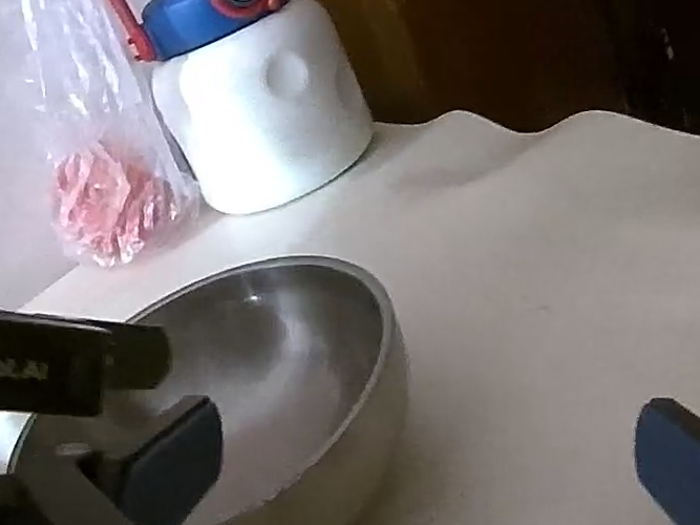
<question>how far apart the white bottle at (269,113) and the plastic bag at (123,185)</question>
<answer>3.7 inches.</answer>
<question>Give me the width of the white bottle at (269,113), please.</question>
<answer>4.2 inches.</answer>
